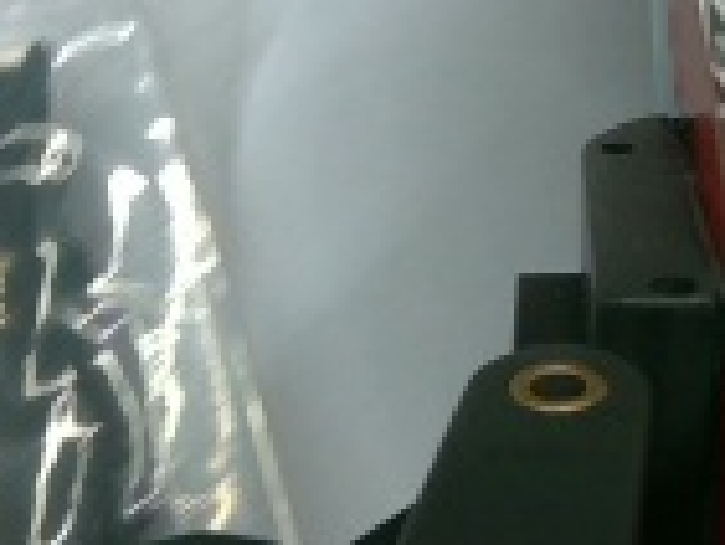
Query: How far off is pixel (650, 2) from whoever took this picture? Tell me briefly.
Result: Its depth is about 16.1 centimeters.
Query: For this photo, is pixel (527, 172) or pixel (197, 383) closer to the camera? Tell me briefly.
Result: Pixel (197, 383).
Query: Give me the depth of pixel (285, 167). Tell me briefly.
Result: 15.7 centimeters.
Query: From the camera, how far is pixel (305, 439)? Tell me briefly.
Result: Roughly 14.2 centimeters.
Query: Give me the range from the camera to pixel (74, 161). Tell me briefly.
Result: Maybe 14.2 centimeters.
